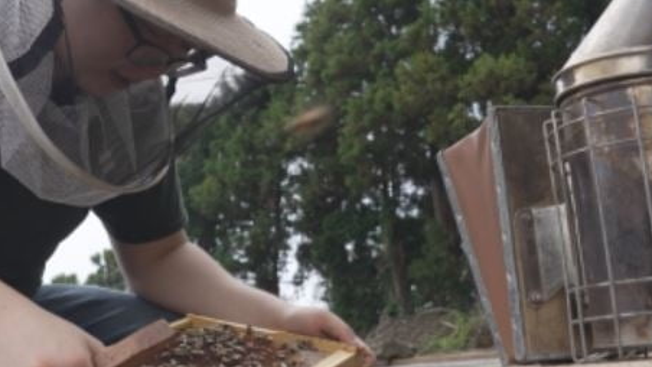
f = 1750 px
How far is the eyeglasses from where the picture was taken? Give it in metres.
2.06

